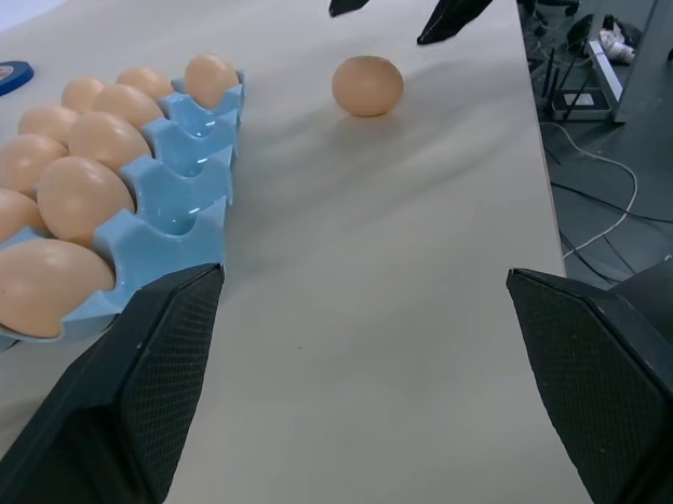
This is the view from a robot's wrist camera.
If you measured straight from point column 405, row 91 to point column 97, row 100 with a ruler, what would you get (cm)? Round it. About 22 cm, straight-line.
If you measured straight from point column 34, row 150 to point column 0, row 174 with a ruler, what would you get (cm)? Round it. About 2 cm, straight-line.
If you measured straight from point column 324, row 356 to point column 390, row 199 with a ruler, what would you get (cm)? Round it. About 10 cm, straight-line.
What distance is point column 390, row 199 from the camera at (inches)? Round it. Looks like 9 in.
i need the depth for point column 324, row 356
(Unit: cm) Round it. I'd estimate 16 cm.
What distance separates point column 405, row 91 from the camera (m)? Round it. The depth is 0.33 m.
